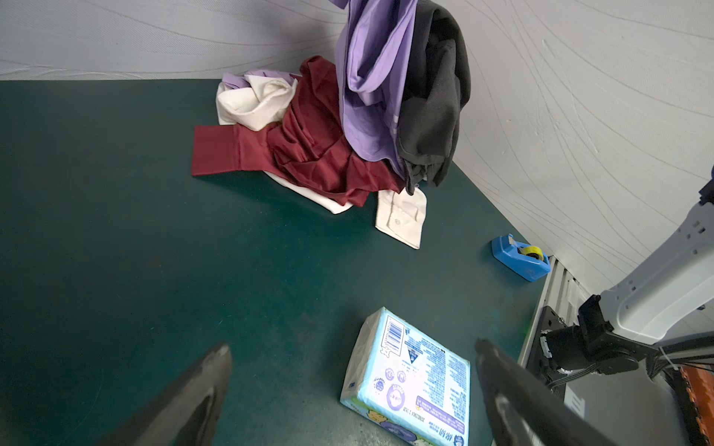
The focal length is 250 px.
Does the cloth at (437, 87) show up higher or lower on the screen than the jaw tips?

higher

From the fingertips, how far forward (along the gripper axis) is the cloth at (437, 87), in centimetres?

28.9 cm

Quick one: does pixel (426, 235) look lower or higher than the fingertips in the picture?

higher

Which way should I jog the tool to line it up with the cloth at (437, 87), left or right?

right

